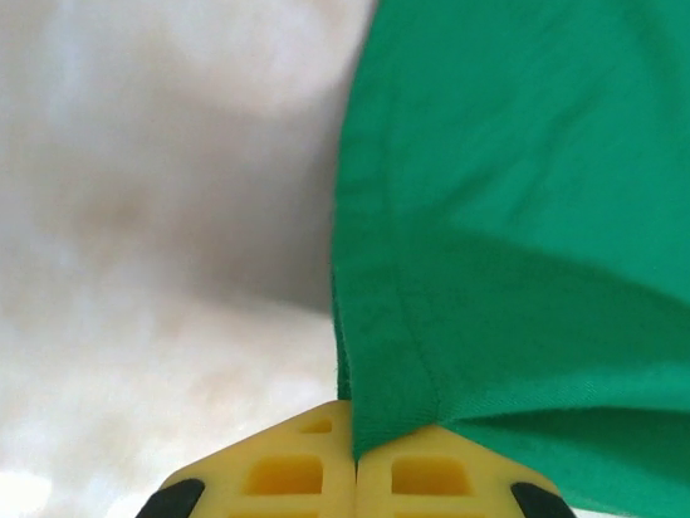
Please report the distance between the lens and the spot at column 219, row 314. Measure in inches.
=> 6.3 inches
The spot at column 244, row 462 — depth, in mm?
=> 70 millimeters
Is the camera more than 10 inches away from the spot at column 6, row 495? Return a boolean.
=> false
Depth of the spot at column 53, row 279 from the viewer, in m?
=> 0.146 meters
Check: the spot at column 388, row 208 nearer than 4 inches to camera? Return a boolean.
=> false
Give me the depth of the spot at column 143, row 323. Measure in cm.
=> 15.3 centimeters
